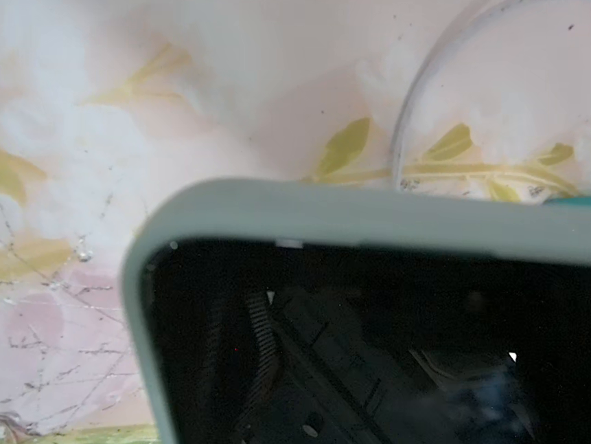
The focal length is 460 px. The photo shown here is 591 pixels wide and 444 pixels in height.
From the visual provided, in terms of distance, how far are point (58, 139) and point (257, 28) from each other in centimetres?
6.5

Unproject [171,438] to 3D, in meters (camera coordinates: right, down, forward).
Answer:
(-0.017, 0.030, 0.072)

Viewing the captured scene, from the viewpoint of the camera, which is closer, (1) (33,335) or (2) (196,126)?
(2) (196,126)

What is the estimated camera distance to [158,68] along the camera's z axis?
0.15m

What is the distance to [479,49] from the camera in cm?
16.4

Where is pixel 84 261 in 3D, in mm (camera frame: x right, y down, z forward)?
(-67, 12, 168)

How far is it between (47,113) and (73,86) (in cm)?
1.1

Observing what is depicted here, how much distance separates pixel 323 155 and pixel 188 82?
0.05 m

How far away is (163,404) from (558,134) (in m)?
0.19

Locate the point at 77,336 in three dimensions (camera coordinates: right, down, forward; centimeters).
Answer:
(-7.4, 3.8, 18.0)

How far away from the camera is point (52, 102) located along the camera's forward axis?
0.15 metres

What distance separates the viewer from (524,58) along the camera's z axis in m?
0.17

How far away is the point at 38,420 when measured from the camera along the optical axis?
19.2 centimetres

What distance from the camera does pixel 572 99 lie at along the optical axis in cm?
18.1

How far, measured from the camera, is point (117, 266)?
171 millimetres

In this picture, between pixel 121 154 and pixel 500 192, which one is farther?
pixel 500 192

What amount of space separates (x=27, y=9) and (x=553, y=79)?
0.18 meters

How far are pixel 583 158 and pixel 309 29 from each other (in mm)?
140

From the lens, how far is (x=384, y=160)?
17.5cm

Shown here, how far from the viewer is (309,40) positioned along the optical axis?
151 mm

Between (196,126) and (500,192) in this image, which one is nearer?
(196,126)
